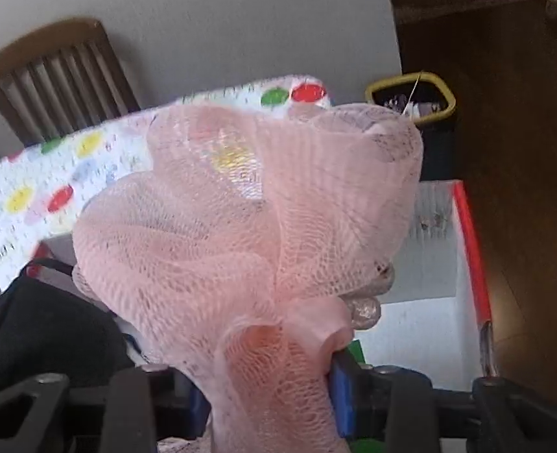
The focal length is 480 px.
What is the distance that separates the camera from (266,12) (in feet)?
3.766

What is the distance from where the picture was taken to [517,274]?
1.090 meters

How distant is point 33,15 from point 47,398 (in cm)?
126.6

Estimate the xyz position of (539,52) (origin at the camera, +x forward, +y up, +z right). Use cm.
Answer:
(171.9, 72.7, 108.5)

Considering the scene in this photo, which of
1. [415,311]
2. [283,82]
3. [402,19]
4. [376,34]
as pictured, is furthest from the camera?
[402,19]

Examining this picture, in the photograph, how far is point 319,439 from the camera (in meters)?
0.107

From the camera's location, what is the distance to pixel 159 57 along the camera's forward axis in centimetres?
119.5

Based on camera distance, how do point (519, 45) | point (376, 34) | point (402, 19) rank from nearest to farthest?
point (376, 34)
point (519, 45)
point (402, 19)

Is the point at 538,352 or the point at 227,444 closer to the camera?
the point at 227,444

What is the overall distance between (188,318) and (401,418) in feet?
0.165

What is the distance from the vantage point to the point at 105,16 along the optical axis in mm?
1091

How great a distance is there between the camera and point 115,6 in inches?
42.40

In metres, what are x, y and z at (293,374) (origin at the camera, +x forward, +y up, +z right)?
(0.107, -0.033, 0.003)

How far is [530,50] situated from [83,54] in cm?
169.3

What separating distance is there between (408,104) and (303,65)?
30.4 cm

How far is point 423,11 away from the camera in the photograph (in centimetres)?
214.0

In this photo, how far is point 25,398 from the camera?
77 millimetres

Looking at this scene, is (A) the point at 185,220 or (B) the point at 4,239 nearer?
(A) the point at 185,220

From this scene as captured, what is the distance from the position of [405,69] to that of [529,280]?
107.3 cm

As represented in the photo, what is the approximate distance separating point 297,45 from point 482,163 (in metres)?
0.650

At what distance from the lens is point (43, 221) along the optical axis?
0.484m

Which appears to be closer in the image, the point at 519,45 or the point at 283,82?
the point at 283,82

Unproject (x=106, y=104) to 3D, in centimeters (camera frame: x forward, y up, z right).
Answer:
(119.6, 32.2, -45.0)
